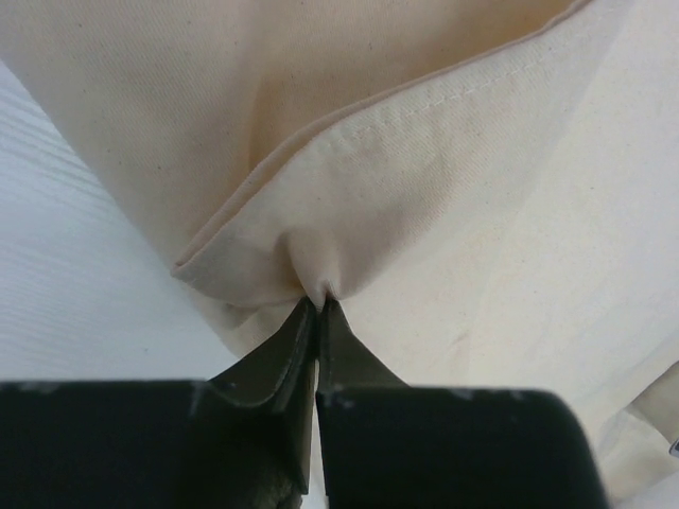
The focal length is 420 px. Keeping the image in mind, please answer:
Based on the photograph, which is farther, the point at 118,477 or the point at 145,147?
the point at 145,147

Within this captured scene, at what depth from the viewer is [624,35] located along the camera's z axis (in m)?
0.153

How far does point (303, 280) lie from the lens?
136 millimetres

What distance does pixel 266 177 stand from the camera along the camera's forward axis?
0.127 metres

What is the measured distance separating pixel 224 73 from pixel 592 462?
11.9 cm

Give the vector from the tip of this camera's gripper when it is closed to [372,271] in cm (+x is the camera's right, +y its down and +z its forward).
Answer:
(1.8, -1.2, 0.5)

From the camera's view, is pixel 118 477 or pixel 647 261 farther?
pixel 647 261

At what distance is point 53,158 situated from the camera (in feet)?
0.407

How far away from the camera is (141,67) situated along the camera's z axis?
0.108 metres

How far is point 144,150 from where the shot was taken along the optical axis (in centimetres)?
12.0

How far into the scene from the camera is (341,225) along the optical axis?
0.140 meters

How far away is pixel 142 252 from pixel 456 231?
0.121 metres

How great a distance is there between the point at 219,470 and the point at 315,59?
0.376ft

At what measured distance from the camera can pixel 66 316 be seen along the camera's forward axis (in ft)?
0.504

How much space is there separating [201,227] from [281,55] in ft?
0.191

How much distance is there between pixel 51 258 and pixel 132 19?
8.4cm

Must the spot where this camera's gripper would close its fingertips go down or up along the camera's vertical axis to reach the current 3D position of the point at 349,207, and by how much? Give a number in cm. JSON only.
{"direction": "up", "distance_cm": 3.4}

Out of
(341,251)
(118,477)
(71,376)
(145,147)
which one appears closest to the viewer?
(118,477)

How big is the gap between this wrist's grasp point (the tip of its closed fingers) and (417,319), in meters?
0.069

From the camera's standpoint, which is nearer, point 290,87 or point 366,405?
point 366,405

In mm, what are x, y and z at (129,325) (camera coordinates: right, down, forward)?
(-82, 26, 164)

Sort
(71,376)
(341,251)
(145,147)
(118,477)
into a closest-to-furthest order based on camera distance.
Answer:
(118,477), (145,147), (341,251), (71,376)

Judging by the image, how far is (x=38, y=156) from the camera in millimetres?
122

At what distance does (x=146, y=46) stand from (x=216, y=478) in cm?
10.7

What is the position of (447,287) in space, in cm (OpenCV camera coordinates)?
(5.2, 1.3, 19.6)

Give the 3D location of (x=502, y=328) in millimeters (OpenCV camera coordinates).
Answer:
(95, 40, 239)

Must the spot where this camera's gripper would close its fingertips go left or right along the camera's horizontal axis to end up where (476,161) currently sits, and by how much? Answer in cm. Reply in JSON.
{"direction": "right", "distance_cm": 5.4}
